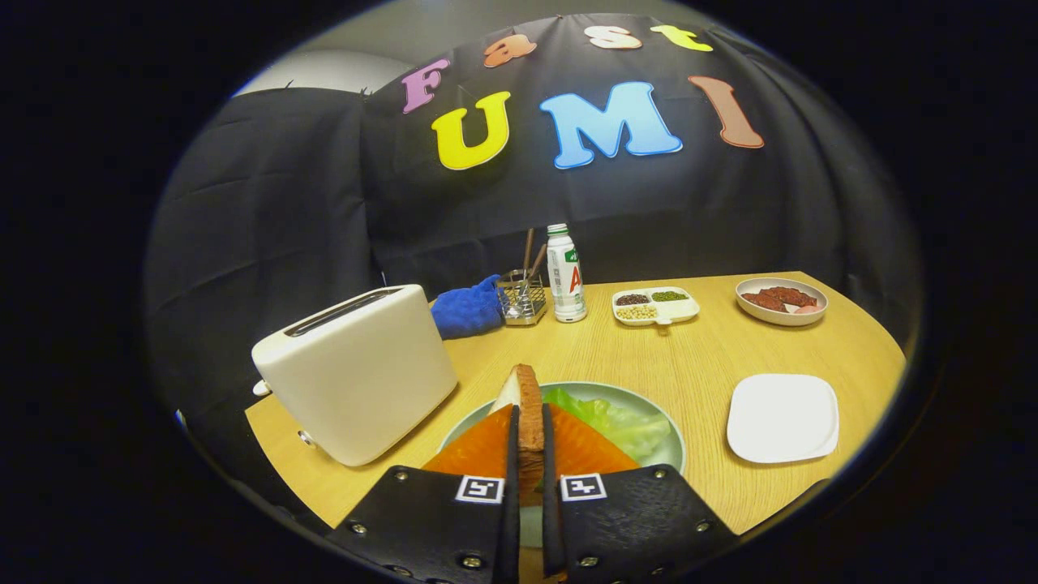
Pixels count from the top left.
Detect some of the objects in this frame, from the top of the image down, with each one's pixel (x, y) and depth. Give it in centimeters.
- colorful foam letter: [586, 113]; 53.5 cm
- colorful foam letter: [453, 153]; 72.0 cm
- white bottle: [565, 275]; 48.4 cm
- metal wire basket: [521, 297]; 54.2 cm
- white divided dish: [669, 312]; 43.1 cm
- blue cloth: [456, 313]; 53.2 cm
- white toaster: [358, 374]; 19.6 cm
- green lettuce: [637, 435]; 18.1 cm

